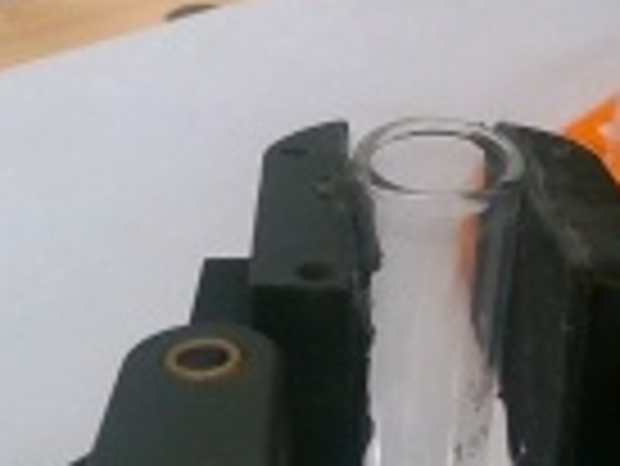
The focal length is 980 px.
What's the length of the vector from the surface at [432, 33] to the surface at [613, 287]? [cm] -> 47.5 cm
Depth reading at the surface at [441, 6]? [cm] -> 56.4 cm
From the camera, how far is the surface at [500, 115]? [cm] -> 47.6 cm
